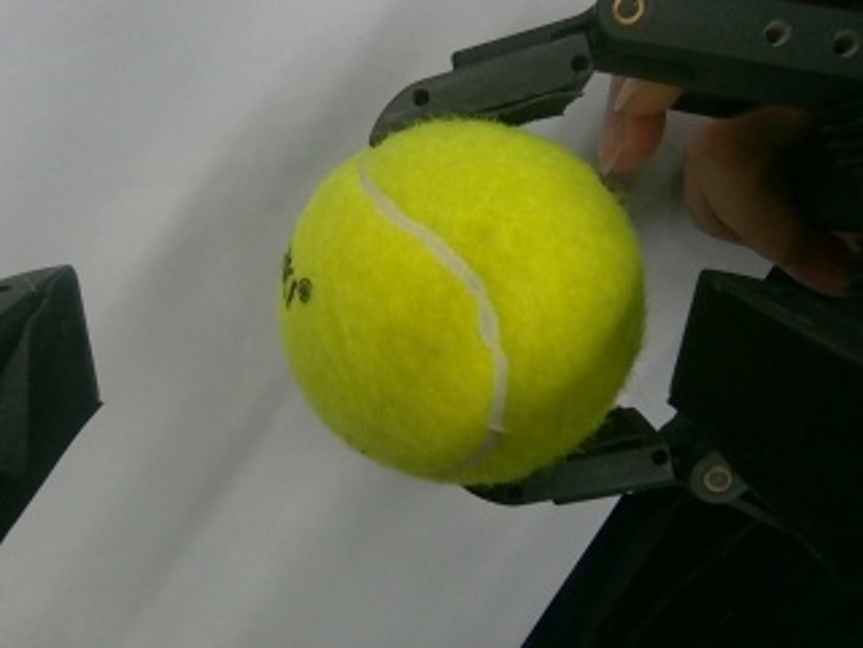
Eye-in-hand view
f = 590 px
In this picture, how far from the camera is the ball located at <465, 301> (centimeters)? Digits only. 8.4
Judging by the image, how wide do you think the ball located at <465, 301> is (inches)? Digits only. 2.4
